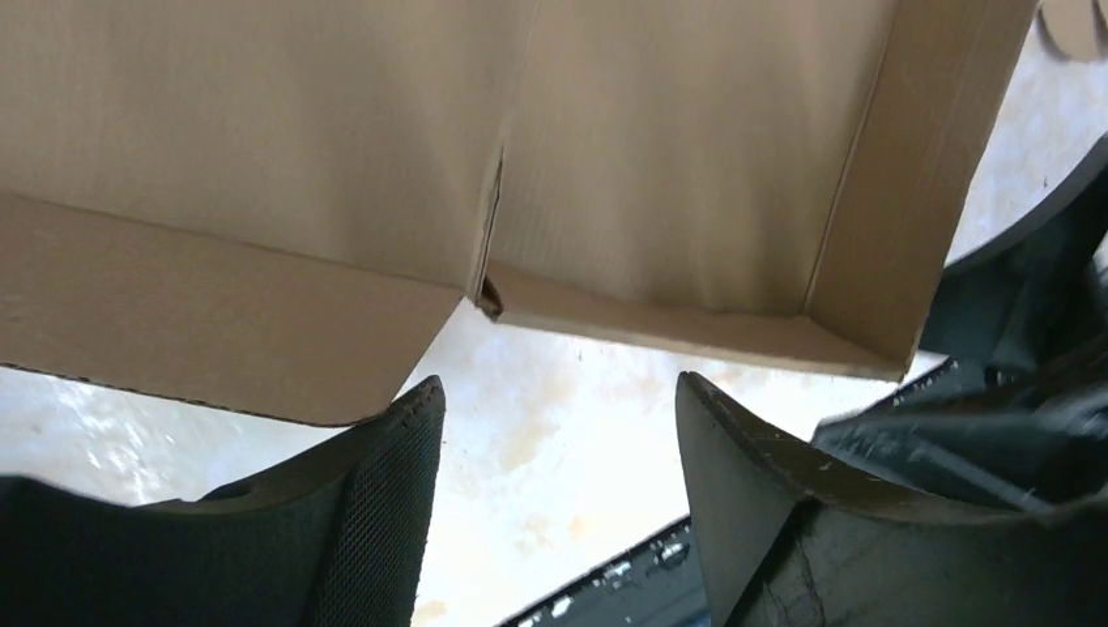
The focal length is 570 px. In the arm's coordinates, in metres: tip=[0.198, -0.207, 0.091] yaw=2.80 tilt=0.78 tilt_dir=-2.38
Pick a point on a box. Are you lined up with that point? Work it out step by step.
Box: at (659, 173)
Spot straight below the gripper: (481, 327)
Offset right in the picture ~ 0.076 m
Offset up in the picture ~ 0.060 m
Picture right, in the arm's axes = (cos(yaw), sin(yaw)) = (cos(2.80), sin(2.80)) = (-0.942, 0.335)
Picture up, in the arm's axes = (-sin(yaw), cos(yaw)) = (-0.335, -0.942)
Move = offset right * picture right + offset up * picture up = 0.076 * (-0.942, 0.335) + 0.060 * (-0.335, -0.942) = (-0.092, -0.031) m
Goal = tip + move = (0.198, -0.207) + (-0.092, -0.031) = (0.106, -0.238) m
Length of the move = sqrt((-0.092)**2 + (-0.031)**2) = 0.097 m
Lined up (within 0.02 m)? 0.097 >= 0.02, so no
